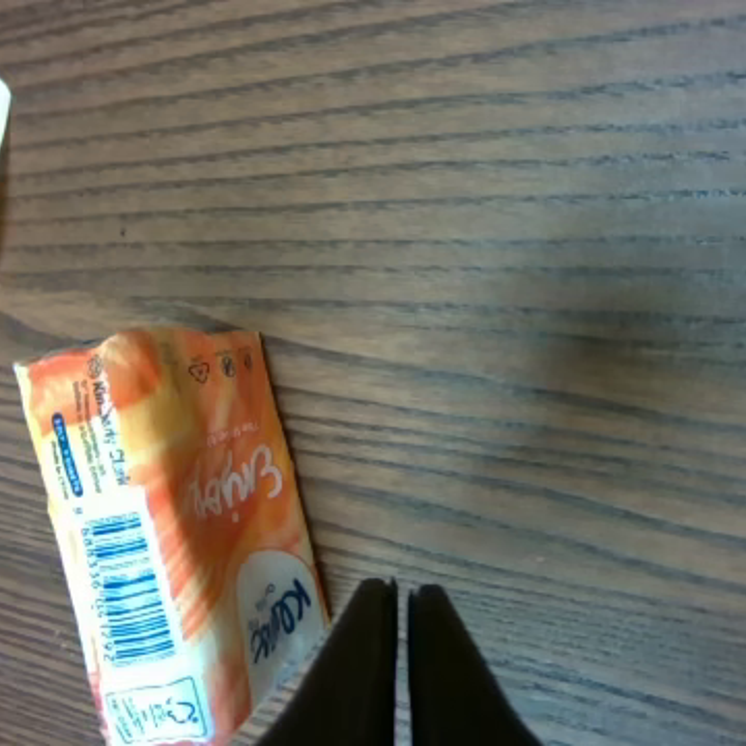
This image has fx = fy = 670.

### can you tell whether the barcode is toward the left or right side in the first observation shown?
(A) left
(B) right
A

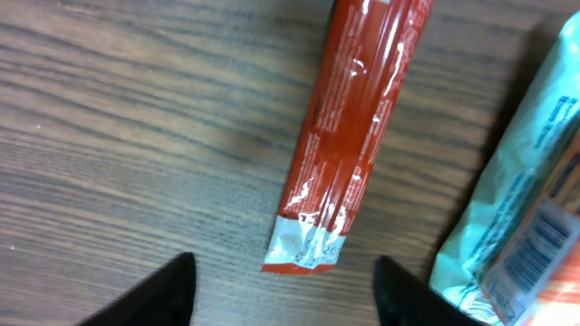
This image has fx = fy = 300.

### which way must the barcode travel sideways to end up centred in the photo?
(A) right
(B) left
B

